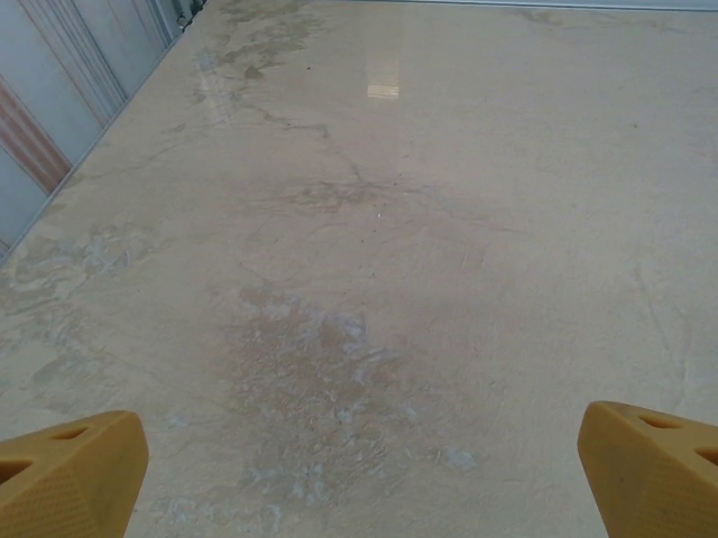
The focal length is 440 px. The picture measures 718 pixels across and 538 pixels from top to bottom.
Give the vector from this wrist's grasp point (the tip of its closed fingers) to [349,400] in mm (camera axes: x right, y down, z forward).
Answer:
(-5, 26, 109)

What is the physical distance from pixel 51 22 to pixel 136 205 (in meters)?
0.212

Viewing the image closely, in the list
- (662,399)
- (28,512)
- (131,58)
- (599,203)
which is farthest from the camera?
(131,58)

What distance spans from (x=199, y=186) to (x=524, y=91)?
24.7cm

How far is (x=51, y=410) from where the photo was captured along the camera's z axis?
0.679ft

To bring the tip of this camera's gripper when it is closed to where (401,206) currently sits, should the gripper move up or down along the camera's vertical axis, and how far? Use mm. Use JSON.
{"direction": "up", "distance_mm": 73}

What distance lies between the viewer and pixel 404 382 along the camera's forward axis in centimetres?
20.6

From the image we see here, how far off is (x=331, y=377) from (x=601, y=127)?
0.827 ft

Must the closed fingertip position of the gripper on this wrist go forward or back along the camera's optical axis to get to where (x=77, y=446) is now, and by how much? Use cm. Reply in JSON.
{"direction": "back", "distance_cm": 1.8}

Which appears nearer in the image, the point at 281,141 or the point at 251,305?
the point at 251,305

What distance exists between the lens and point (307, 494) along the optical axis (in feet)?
0.594

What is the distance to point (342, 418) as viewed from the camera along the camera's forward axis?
0.198 metres

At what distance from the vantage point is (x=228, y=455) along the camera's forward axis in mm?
191

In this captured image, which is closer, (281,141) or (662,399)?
(662,399)

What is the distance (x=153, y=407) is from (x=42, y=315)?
92 mm

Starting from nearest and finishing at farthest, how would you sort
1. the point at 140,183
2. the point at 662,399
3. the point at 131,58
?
1. the point at 662,399
2. the point at 140,183
3. the point at 131,58

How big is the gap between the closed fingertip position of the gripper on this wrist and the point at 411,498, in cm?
10.6

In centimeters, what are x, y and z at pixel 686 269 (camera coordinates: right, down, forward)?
(17.7, 0.0, 23.2)

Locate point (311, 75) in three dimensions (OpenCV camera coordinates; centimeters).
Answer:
(-3.6, -15.7, 35.4)

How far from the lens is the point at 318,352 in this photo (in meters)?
0.217

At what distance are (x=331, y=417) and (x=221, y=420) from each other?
0.050 meters

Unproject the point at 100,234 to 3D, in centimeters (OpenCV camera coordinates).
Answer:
(-15.7, -2.1, 26.9)

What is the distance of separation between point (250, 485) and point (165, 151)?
23.4 cm

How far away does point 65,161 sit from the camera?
386 mm

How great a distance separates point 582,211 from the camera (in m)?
0.259

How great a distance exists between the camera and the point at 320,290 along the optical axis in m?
0.237

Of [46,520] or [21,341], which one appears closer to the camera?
[46,520]
